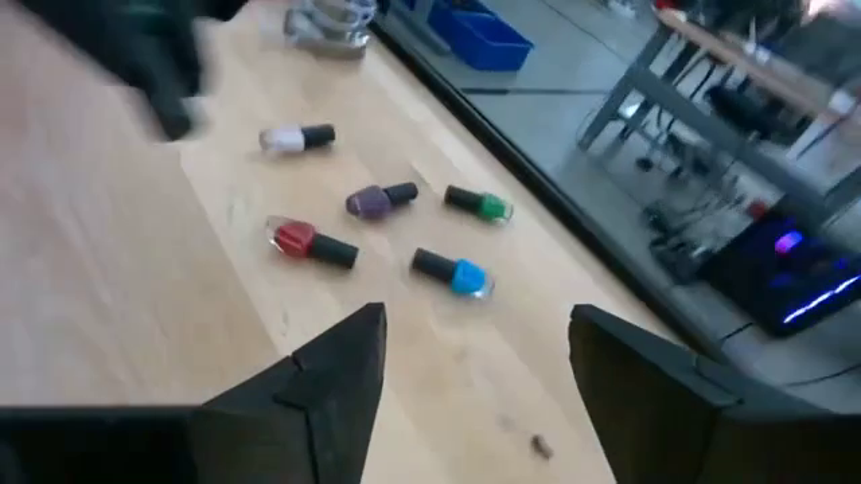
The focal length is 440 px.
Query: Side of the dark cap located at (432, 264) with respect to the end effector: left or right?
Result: Left
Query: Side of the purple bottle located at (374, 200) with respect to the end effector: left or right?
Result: Left
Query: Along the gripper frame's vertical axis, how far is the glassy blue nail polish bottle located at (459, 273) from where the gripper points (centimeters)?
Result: Down: 7.4 centimeters
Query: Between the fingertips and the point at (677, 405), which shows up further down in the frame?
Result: The point at (677, 405)
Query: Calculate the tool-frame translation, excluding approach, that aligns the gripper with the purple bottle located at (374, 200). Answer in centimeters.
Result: Left: 5.5 centimeters and down: 3.1 centimeters
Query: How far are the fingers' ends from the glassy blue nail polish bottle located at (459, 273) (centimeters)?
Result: 20.2 centimeters
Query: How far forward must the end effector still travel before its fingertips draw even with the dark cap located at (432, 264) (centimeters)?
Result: 19.0 centimeters
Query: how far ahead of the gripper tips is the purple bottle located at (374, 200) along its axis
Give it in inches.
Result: 8.9 inches
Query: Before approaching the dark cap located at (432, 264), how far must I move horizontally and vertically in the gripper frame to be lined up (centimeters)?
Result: Left: 1.1 centimeters and down: 6.8 centimeters
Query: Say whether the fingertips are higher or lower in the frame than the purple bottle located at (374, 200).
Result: Lower
